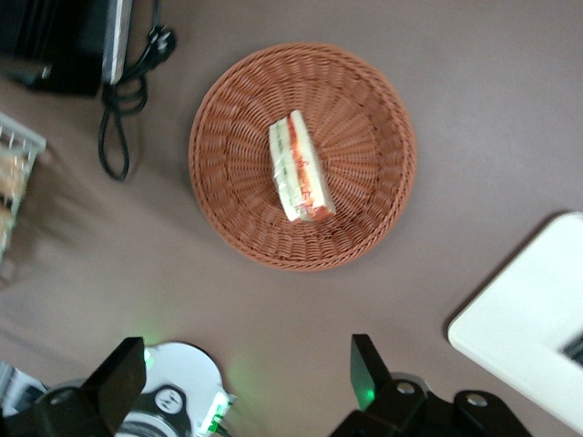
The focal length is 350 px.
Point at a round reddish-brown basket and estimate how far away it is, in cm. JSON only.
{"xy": [229, 214], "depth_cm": 50.6}
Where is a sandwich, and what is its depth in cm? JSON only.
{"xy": [300, 166], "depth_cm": 41.8}
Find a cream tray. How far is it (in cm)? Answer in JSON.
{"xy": [519, 319], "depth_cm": 53.8}
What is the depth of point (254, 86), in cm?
46.3
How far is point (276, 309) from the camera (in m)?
0.584
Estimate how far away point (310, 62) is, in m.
0.433
